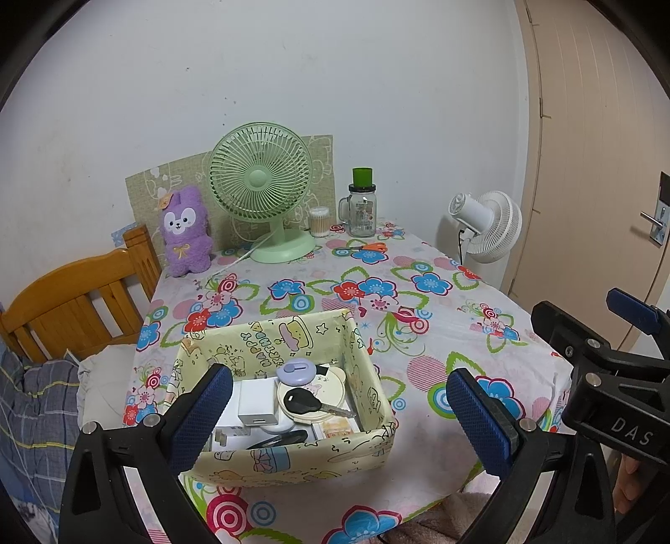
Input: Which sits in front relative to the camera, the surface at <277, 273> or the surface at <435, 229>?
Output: the surface at <277, 273>
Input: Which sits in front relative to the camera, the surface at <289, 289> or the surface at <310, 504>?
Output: the surface at <310, 504>
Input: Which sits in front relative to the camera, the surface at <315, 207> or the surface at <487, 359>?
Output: the surface at <487, 359>
